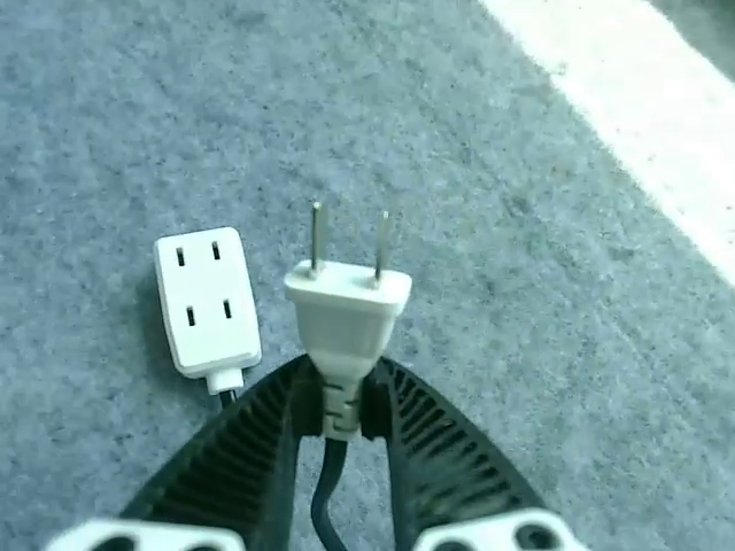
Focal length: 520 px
Of the outlet block located at (203, 299) and the spot at (296, 290), the camera is closer to the spot at (296, 290).
From where the picture was taken, the white two-prong plug located at (346, 303) is about 4 inches away.
From the viewpoint of this photo, the spot at (381, 39) is 10 inches away.
In camera coordinates, the spot at (231, 374) has a depth of 7 inches.
Measured point to point, the white two-prong plug located at (346, 303) and the outlet block located at (203, 299) are 4 inches apart.
